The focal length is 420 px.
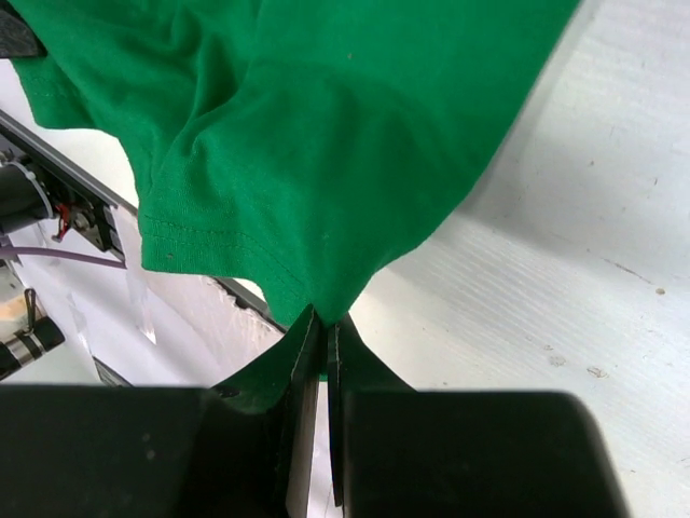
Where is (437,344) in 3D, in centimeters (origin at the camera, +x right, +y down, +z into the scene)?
(5.0, 4.3, 22.8)

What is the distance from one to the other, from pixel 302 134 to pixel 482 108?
65 millimetres

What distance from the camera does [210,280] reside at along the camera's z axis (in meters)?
0.338

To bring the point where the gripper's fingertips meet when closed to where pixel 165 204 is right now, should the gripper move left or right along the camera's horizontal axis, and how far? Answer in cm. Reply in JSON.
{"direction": "left", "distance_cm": 6.4}

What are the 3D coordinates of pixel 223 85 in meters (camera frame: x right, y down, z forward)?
(-0.053, -0.079, 0.184)

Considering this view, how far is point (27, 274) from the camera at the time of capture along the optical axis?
0.782 metres

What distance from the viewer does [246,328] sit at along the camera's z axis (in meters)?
0.343

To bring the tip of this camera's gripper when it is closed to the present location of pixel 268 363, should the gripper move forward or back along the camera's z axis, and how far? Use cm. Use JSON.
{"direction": "back", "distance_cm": 5.8}

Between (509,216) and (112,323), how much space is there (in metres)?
0.629

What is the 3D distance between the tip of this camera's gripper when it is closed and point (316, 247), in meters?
0.028

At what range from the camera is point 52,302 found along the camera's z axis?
2.568ft

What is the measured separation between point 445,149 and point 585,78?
0.161 feet

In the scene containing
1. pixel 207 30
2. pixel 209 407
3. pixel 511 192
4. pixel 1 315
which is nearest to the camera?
pixel 209 407

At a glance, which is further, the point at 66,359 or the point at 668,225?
the point at 66,359

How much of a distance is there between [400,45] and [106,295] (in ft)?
1.824

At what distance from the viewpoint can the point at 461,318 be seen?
8.20 inches

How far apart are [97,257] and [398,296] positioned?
38.1cm

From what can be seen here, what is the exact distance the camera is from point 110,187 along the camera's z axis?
370 mm

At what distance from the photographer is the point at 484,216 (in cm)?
17.3

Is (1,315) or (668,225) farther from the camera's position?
(1,315)

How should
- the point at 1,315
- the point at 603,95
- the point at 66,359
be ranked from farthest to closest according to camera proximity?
the point at 66,359
the point at 1,315
the point at 603,95

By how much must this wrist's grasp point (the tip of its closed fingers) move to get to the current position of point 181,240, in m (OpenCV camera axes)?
(-0.061, -0.027, 0.023)

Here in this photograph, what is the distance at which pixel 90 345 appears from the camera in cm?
78.5

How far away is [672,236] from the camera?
137mm

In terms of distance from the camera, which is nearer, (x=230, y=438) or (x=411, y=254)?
(x=230, y=438)

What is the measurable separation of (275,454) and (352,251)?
0.087 meters

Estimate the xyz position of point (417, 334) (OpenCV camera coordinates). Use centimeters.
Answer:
(4.0, 3.8, 23.2)
